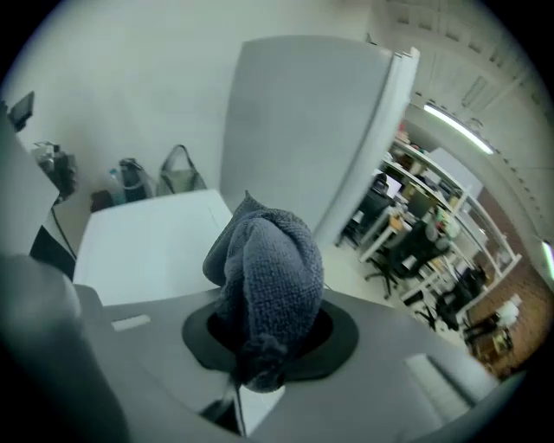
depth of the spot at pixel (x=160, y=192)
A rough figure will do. The camera is separated from the spot at pixel (x=160, y=192) by 42 cm.
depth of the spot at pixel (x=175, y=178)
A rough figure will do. The camera is separated from the spot at pixel (x=175, y=178) by 45 cm.
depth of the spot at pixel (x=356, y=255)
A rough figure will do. The camera is separated from the spot at pixel (x=356, y=255) by 172 cm.
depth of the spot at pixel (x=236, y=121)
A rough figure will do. The camera is separated from the spot at pixel (x=236, y=121) by 43 cm.
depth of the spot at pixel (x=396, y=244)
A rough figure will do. The camera is separated from the spot at pixel (x=396, y=244) by 120 cm.
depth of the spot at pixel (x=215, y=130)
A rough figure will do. The camera is separated from the spot at pixel (x=215, y=130) by 52 cm.
